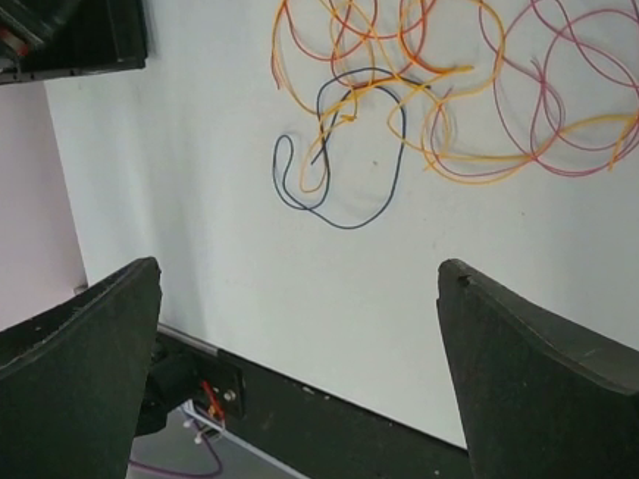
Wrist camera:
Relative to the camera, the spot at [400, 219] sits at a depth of 473 millimeters.
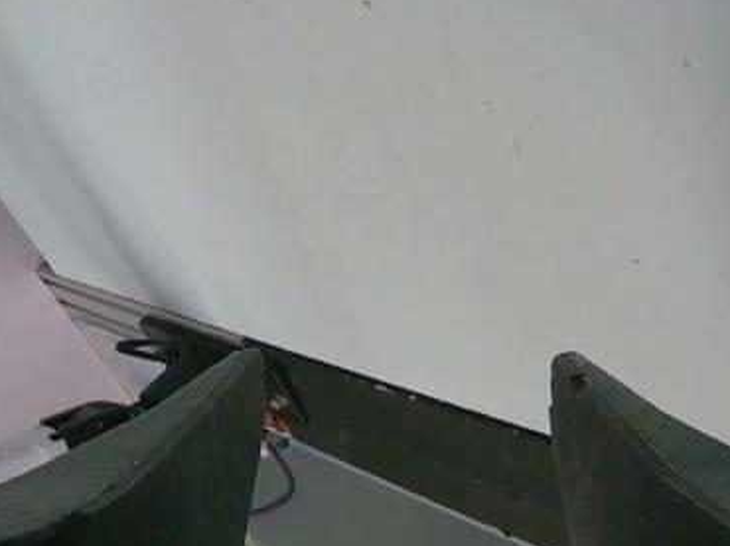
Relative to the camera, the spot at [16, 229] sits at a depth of 840 millimeters.
